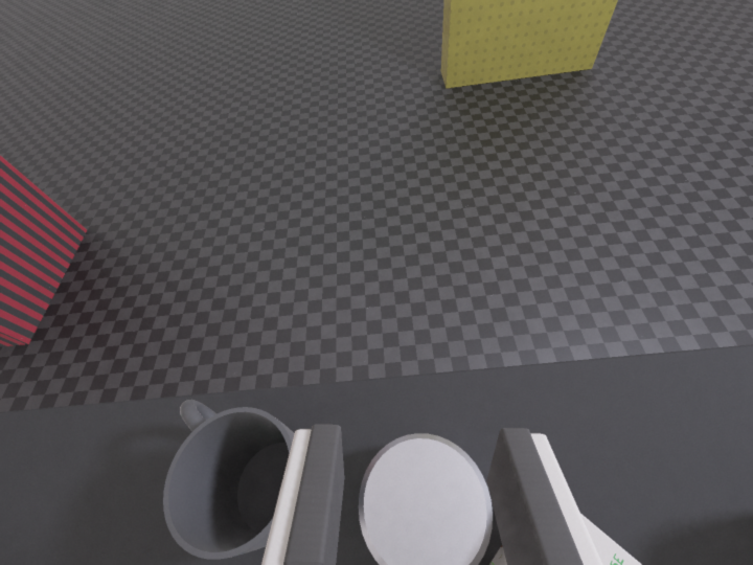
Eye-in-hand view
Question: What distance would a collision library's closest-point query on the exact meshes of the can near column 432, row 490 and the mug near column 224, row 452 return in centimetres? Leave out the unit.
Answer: 3.1

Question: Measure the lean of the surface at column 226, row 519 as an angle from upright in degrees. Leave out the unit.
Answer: 5

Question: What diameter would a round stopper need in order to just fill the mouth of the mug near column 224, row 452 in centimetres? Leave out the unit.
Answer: 7.0

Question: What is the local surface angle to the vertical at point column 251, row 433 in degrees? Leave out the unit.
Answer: 4

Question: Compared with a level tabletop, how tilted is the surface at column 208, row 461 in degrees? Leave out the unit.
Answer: 87

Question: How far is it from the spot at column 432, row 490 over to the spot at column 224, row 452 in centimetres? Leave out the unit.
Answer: 14.5

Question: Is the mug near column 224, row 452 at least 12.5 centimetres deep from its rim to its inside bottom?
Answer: no

